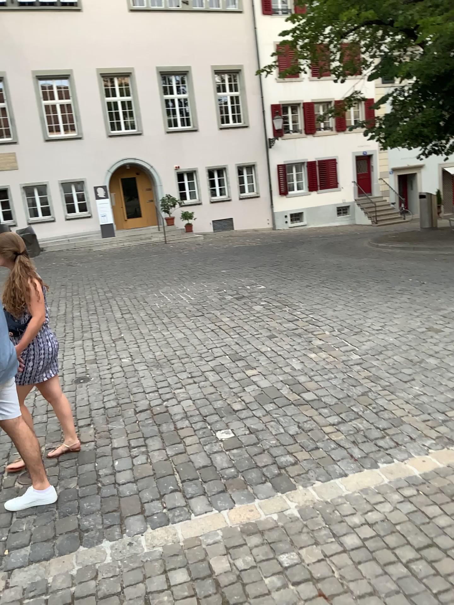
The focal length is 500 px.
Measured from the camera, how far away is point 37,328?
11.5 ft

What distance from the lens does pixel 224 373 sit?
16.3ft

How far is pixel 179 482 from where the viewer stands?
10.7 feet

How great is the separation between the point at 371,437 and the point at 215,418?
123cm

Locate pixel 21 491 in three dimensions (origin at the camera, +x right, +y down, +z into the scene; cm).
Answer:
(-137, 126, 334)

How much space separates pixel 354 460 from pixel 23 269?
2513 millimetres

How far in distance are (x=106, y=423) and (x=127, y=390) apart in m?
0.66

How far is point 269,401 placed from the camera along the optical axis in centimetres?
428

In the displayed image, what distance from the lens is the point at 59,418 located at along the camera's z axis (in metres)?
3.70

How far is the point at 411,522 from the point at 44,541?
1992mm

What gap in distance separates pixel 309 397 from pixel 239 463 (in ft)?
3.63

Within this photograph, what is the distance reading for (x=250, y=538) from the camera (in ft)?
8.73

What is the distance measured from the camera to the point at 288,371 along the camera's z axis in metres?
4.88

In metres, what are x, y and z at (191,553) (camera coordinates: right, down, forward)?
(-0.19, 1.30, 2.60)

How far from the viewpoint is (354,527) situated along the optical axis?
2.67 meters

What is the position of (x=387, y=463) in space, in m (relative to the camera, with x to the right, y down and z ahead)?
(1.03, 1.04, 3.24)

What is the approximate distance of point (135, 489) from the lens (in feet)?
10.5
